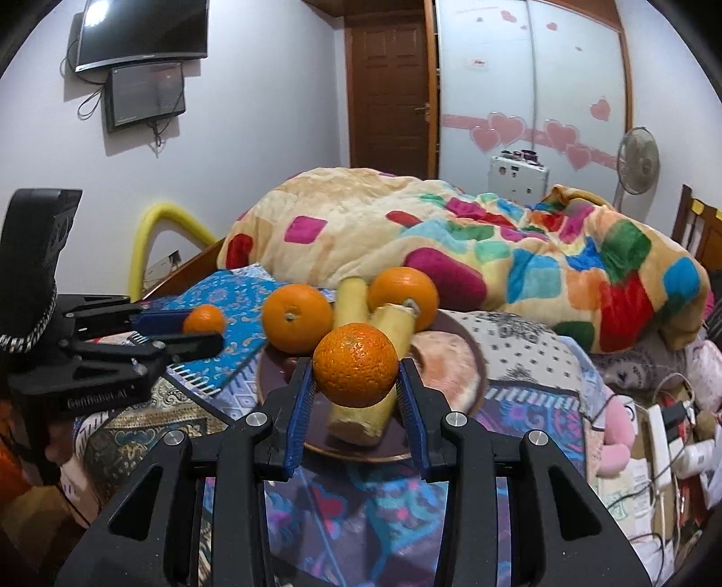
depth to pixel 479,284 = 43.5 cm.
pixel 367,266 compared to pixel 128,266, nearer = Pixel 367,266.
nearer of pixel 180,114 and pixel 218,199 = Pixel 180,114.
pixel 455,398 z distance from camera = 16.1 cm.
